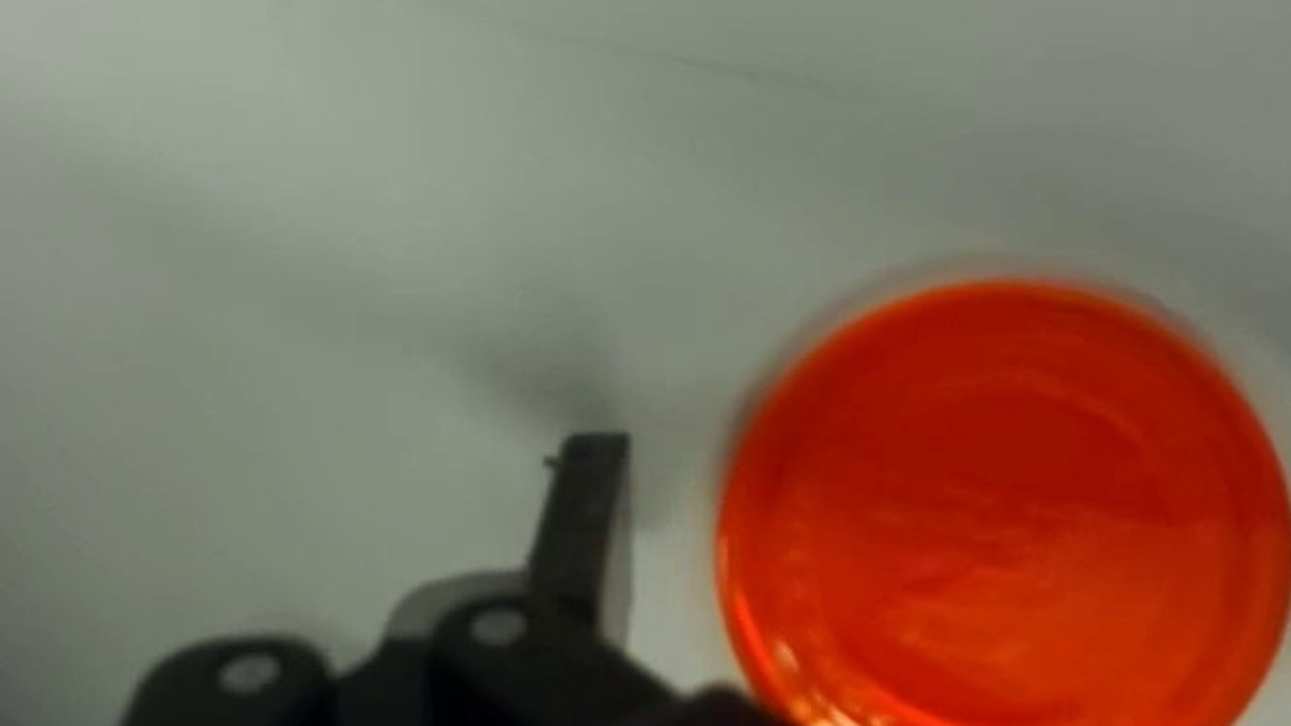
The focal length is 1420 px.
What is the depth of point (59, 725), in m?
0.178
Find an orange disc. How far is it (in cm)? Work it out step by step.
Position in the image: (1007, 525)
Opposite edges: (716, 567), (1290, 514)
Size in pixels = sqrt((1290 - 716)^2 + (567 - 514)^2) = 576 px
Physical size: about 6.6 cm
Depth = focal length * physical size / size in pixels = 1420 * 6.6 / 576 = 16.3 cm
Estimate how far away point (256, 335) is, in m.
0.167
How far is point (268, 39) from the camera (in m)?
0.160
